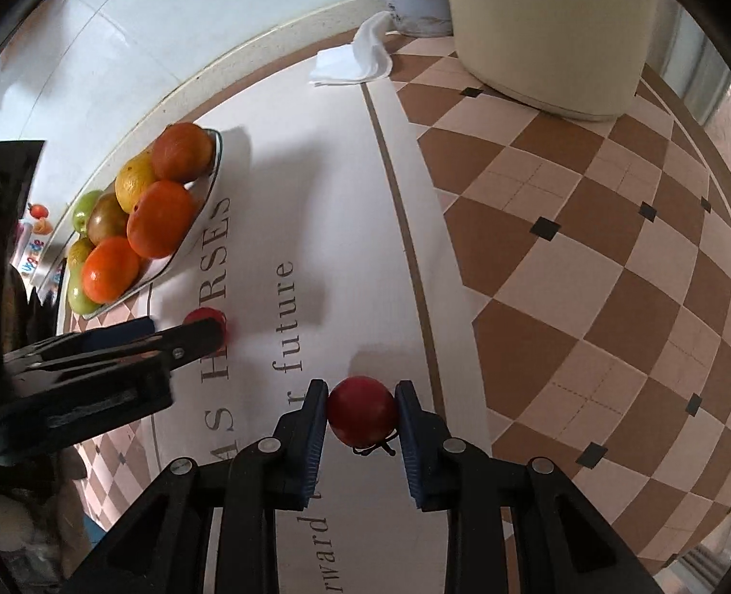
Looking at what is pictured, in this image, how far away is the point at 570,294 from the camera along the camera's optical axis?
12.4 centimetres

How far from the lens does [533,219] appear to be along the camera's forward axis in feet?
0.455

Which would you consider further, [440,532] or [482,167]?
[482,167]

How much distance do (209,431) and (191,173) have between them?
194mm

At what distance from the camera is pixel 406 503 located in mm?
123

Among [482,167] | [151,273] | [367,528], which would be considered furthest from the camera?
[151,273]

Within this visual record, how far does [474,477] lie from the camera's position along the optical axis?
0.059 meters

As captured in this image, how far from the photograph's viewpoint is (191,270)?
8.10 inches

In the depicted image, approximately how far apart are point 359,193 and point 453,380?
12.0 centimetres

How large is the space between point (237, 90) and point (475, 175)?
30.4 centimetres

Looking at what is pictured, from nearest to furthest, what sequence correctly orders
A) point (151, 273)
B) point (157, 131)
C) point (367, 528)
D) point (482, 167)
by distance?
point (367, 528)
point (482, 167)
point (151, 273)
point (157, 131)

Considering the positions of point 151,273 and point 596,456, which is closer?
point 596,456

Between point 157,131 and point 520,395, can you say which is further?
point 157,131

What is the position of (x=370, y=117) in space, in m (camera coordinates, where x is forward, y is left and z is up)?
(0.189, -0.004, 0.133)

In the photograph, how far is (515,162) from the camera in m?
0.149

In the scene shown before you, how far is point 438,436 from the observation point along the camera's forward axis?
80 millimetres

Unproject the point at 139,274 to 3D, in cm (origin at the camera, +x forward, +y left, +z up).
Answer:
(21.4, 20.7, 2.4)

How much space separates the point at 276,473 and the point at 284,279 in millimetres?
126

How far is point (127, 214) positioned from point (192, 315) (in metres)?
0.167

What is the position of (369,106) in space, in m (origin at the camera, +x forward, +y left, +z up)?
(0.193, -0.004, 0.146)

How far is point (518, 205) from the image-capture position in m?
0.143

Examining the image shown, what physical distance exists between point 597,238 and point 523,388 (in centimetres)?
9.3

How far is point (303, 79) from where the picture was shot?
0.761 feet
